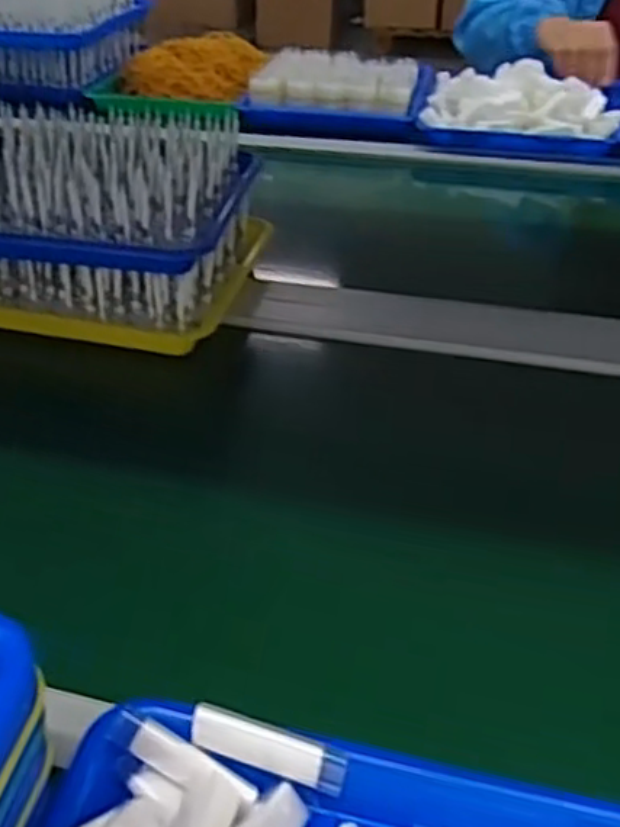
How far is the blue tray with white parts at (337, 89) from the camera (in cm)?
130.5
